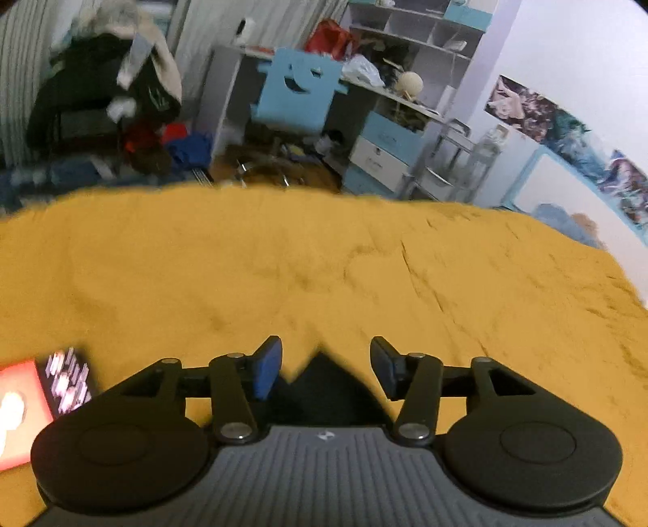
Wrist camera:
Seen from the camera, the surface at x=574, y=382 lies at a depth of 42.1 cm.
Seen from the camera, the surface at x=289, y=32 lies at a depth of 211.3 cm.
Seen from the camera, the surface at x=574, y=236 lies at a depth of 104.9 cm.
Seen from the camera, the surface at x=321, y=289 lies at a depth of 35.1 cm.
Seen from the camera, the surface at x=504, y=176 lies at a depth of 177.7 cm.
